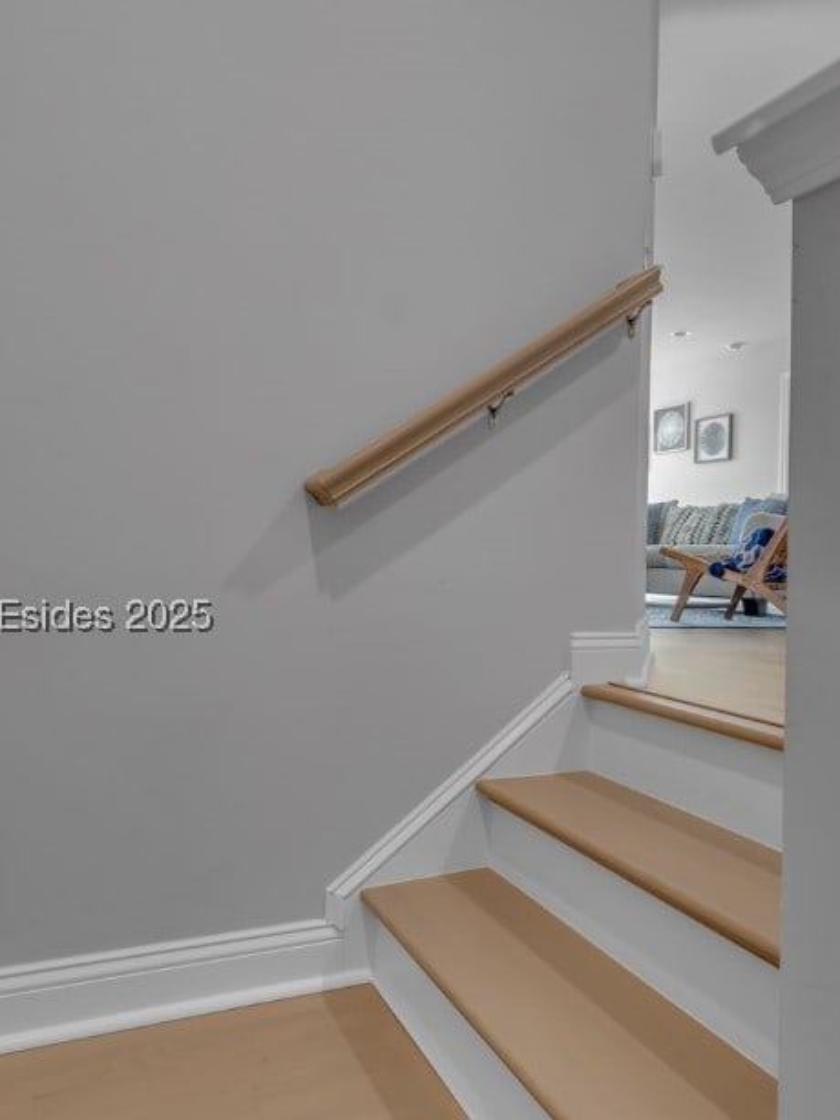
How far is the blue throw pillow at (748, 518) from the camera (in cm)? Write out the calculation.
Endpoints: (746, 498), (746, 539)
Physical size ~ 26.7 cm
Apparent size = 539 - 498 = 41 px
Focal length ~ 880 px
Distance from the camera = focal length * physical size / apparent size = 880 * 26.7 / 41 = 573.1 cm
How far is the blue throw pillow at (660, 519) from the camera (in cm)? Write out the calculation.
Endpoints: (673, 499), (652, 546)
Physical size ~ 43.0 cm
Apparent size = sqrt((673 - 652)**2 + (546 - 499)**2) = 51 px
Distance from the camera = focal length * physical size / apparent size = 880 * 43.0 / 51 = 742.0 cm
